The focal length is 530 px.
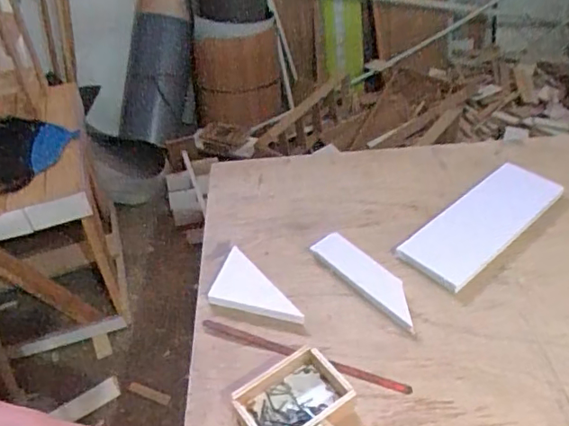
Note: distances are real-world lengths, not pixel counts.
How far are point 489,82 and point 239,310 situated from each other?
72.16 inches

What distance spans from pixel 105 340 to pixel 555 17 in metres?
2.128

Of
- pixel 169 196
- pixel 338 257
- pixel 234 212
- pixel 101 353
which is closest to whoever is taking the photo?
pixel 338 257

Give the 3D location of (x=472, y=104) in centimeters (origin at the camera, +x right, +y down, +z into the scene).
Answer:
(78.9, -45.6, 221.4)

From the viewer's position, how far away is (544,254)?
82.3 cm

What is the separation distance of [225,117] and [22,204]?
3.267ft

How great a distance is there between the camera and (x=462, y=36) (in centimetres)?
228.5

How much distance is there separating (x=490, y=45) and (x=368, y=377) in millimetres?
2067

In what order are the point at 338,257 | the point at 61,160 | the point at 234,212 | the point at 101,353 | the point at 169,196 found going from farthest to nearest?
the point at 169,196
the point at 101,353
the point at 61,160
the point at 234,212
the point at 338,257

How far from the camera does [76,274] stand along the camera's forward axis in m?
1.753

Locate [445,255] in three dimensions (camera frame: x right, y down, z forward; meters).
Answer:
(0.251, 0.067, 0.822)

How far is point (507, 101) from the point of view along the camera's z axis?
2.168 m

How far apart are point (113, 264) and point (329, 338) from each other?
51.34 inches

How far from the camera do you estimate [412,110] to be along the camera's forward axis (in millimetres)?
2112

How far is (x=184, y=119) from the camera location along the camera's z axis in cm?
244.8

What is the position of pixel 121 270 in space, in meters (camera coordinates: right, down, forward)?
(-0.574, 0.205, 1.861)

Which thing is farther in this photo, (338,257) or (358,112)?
(358,112)

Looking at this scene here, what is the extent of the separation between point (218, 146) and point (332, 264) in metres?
1.490

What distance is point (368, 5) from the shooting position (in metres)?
2.071

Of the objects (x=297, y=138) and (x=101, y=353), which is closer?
(x=101, y=353)

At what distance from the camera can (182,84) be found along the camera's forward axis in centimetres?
220.2

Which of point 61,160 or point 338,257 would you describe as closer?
point 338,257

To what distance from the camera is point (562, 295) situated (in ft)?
2.523
